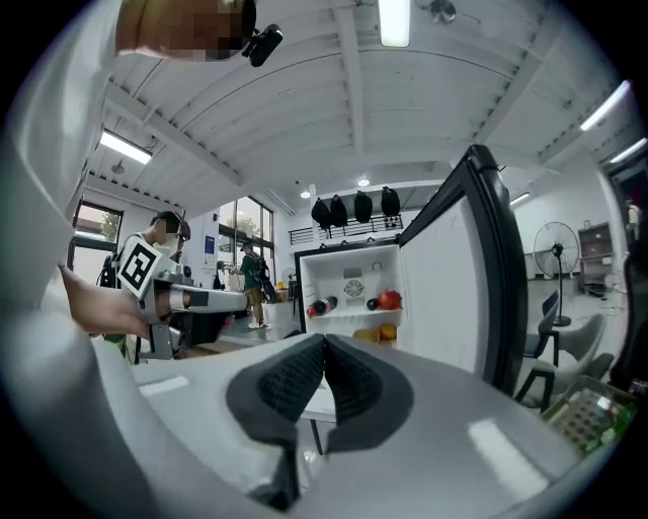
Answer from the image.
[INFO] closer to camera (the small dark fruit at (373, 302) vs the container at (367, 334)): The small dark fruit.
[INFO] depth offset the spot at pixel (235, 243) relative to the red cap at (311, 312): 4.05 metres.
[INFO] lens-to-spot at pixel (236, 204) distance: 4.67 metres.
[INFO] the spot at pixel (297, 240) depth from viewpoint: 6.62 metres.
[INFO] the spot at pixel (236, 221) distance to camera: 4.68 metres.
[INFO] distance camera to the spot at pixel (337, 306): 0.74 metres.
[INFO] the spot at pixel (219, 229) depth from viewpoint: 3.96 metres.
